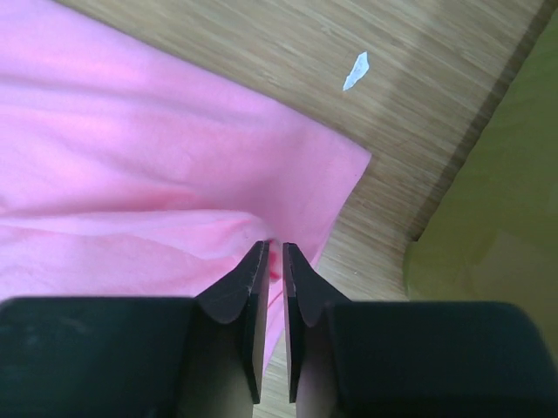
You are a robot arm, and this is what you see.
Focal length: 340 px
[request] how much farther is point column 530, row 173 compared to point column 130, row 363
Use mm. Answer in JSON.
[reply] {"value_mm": 125}
